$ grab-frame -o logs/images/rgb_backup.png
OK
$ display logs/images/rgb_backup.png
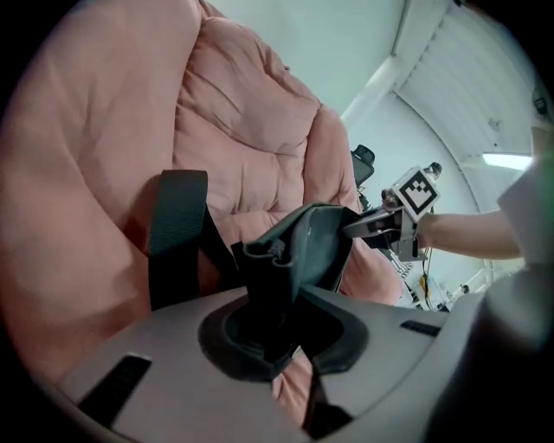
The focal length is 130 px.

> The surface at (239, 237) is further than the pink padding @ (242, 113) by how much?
Just about 3.1 inches.
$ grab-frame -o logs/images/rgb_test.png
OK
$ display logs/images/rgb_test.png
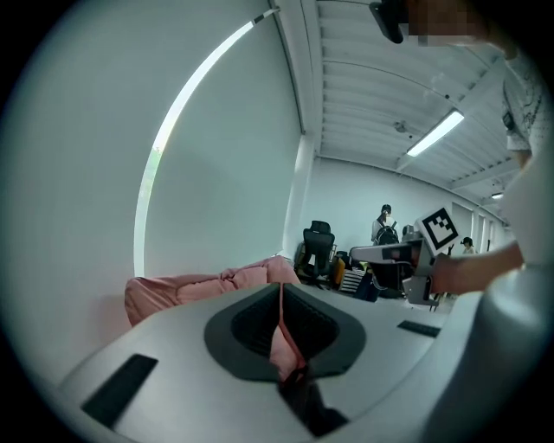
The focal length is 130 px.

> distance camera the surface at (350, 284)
It's about 69.8 inches away.
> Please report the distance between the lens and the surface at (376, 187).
Looks like 88.7 inches.
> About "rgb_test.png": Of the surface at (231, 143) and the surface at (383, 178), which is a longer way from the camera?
That would be the surface at (383, 178).
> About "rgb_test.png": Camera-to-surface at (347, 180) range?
Approximately 95.0 inches.
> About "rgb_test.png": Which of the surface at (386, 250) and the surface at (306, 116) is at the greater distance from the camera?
The surface at (306, 116) is the farther one.
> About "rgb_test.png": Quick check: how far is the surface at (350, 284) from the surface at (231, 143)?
90.2 inches
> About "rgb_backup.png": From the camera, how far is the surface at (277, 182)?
Estimated at 12.4 inches.
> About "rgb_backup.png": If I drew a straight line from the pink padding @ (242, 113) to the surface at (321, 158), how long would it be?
That's roughly 10.5 inches.
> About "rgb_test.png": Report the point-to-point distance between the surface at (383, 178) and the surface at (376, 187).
About 10.9 inches, straight-line.
